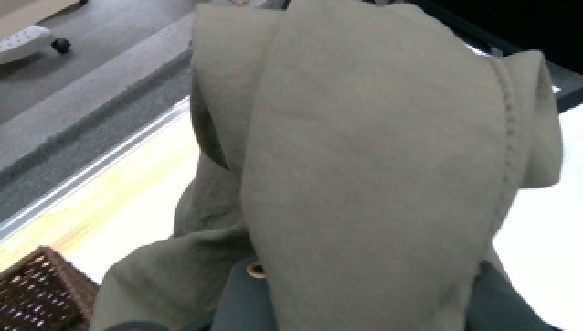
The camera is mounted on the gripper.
What's the distance from my viewpoint to the point at (572, 167)? Don't use digits.

Four hundred seventy-six millimetres.

Could you tell me how far apart the point at (572, 167) and the point at (474, 320) really are? Don't use digits.

Five hundred seventeen millimetres.

If I'm looking through this camera, how far away is the point at (349, 132)? Don't use digits.

Sixty-six millimetres.

Pick the farther one: the point at (342, 55) or the point at (119, 211).

The point at (119, 211).

What is the distance between the camera and the point at (17, 194)? Don't use digits.

One thousand two hundred seventy-seven millimetres.

From where this photo was taken, how far away is the point at (474, 320)? Don't use digits.

Sixty-six millimetres.

